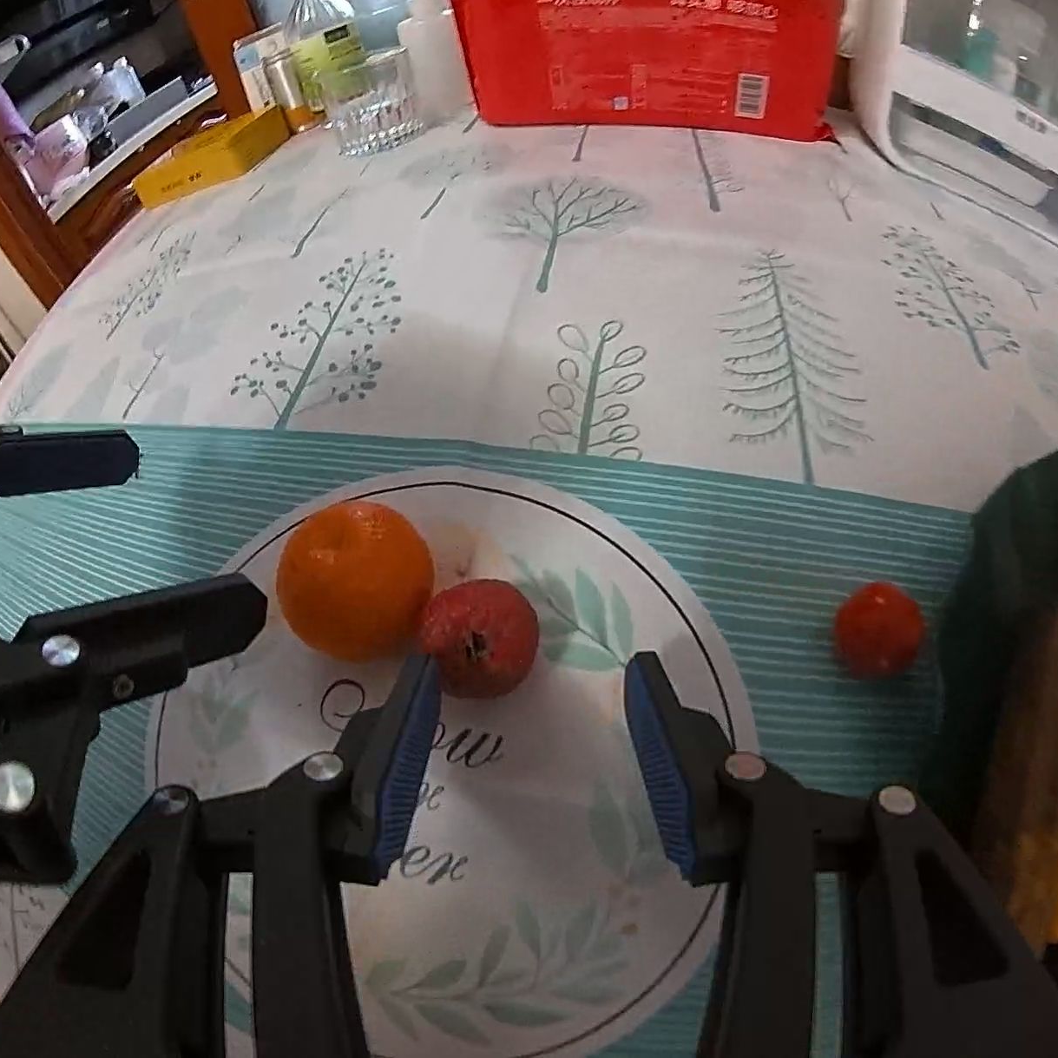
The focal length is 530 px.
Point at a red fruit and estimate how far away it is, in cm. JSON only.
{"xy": [478, 638], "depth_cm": 12.7}
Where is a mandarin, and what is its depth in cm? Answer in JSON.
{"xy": [354, 579], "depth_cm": 12.9}
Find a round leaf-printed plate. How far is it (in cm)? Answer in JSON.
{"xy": [588, 856], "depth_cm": 12.2}
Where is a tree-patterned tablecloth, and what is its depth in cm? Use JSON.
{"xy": [443, 295], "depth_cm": 23.1}
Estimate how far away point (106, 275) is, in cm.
34.6
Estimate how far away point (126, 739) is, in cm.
14.7
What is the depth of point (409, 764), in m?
0.087
